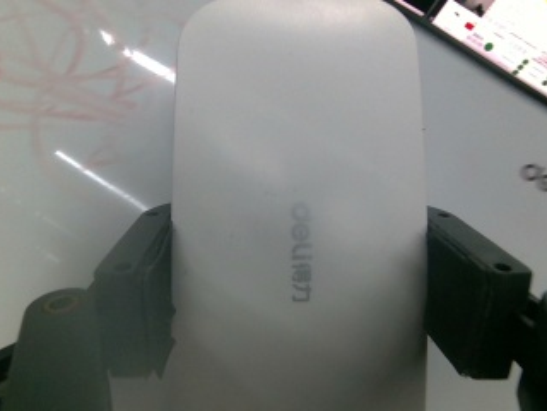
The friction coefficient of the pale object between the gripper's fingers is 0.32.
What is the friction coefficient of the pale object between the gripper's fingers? 0.32
Distance of the eraser at pixel (294, 197) from the lens? Use cm. 8.4
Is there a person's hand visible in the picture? No, there is no person's hand visible.
Give me the depth of point (185, 240). Use cm. 8.4
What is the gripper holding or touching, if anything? The gripper is holding a pale grey, rounded rectangular object between its two black fingers.
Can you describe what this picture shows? A black two-fingered gripper holds a pale, rounded object with grey lettering in front of a glossy white surface with faint red scribbles, with part of a lit screen at the top right.
Is point (428, 93) nearer to the camera than point (505, 257), or the other way round? point (505, 257)
Am I right that point (431, 221) is closer to the camera than the whiteboard at pixel (0, 238), or not? Yes.
